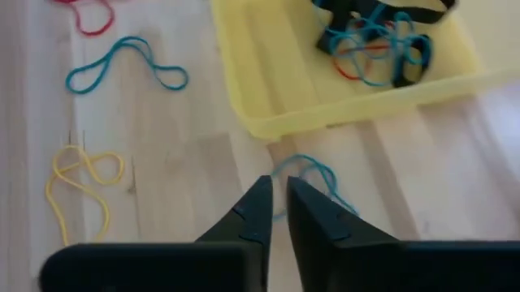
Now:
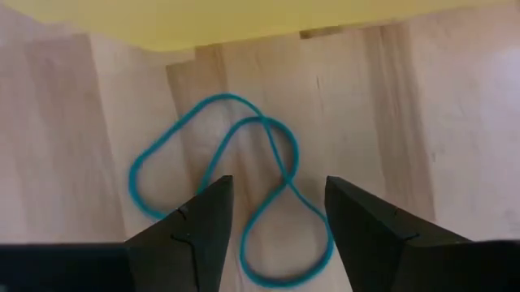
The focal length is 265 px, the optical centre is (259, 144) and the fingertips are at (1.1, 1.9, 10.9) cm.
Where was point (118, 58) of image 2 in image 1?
[243, 143]
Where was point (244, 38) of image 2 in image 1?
[302, 130]
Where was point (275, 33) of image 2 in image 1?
[315, 127]
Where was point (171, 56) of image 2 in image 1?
[268, 140]
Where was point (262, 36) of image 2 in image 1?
[310, 129]
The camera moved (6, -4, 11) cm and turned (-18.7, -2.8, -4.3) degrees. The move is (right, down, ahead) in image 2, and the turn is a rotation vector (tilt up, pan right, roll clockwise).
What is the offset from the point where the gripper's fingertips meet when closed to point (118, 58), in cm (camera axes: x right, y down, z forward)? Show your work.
Same point in image 1: (243, 143)
Lens distortion: small
Corrected for the turn = (243, 143) rotated by (18.7, 2.8, 4.3) degrees = (259, 53)
Disparity in x = 259 - 118 = 141 px
Pixels from centre = 259 - 259 = 0 px
Depth = (focal length × move right - pixels from centre × move ahead) / disparity = (265 × 6 - 0 × 11) / 141 = (1590 - 0) / 141 = 1590 / 141 = 11.3 cm
Right of the camera = (x - centre x) × depth / focal length = (118 - 259) × 11.3 / 265 = -6.0 cm
Down from the camera = (y - centre y) × depth / focal length = (58 - 144) × 11.3 / 265 = -3.7 cm
Offset = (right, down, depth) - fingertips = (-6.0, -3.7, 11.3) - (1.1, 1.9, 10.9) = (-7.1, -5.6, 0.4) cm
Would the fingertips close on that exact spot? no
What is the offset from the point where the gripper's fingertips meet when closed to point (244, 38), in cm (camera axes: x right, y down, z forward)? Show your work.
Same point in image 1: (302, 130)
Lens distortion: small
Corrected for the turn = (302, 130) rotated by (18.7, 2.8, 4.3) degrees = (324, 42)
Disparity in x = 324 - 244 = 80 px
Pixels from centre = 324 - 259 = 65 px
Depth = (focal length × move right - pixels from centre × move ahead) / disparity = (265 × 6 - 65 × 11) / 80 = (1590 - 715) / 80 = 875 / 80 = 10.9 cm
Right of the camera = (x - centre x) × depth / focal length = (244 - 259) × 10.9 / 265 = -0.6 cm
Down from the camera = (y - centre y) × depth / focal length = (38 - 144) × 10.9 / 265 = -4.4 cm
Offset = (right, down, depth) - fingertips = (-0.6, -4.4, 10.9) - (1.1, 1.9, 10.9) = (-1.7, -6.3, 0.0) cm
Would the fingertips close on that exact spot? no
